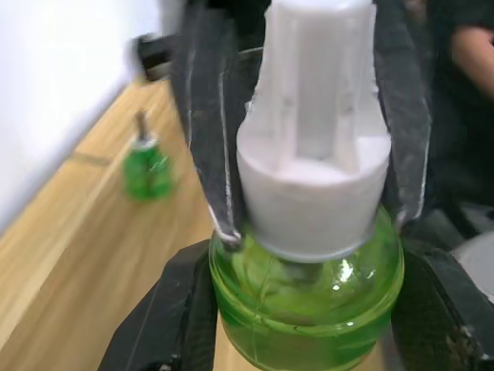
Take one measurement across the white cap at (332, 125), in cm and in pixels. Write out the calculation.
Actual span ≈ 2.3 cm
Opposite edges: (241, 125), (384, 125)
Span in pixels = 384 − 241 = 143 px
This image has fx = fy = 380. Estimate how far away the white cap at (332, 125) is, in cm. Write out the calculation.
Depth = focal length × actual span / span in pixels = 380 × 2.3 / 143 = 6.1 cm
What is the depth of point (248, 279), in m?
0.071
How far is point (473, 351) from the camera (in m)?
0.059
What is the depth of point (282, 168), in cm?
5.7
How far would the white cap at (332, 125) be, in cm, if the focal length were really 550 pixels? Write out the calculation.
Depth = focal length × actual span / span in pixels = 550 × 2.3 / 143 = 8.8 cm
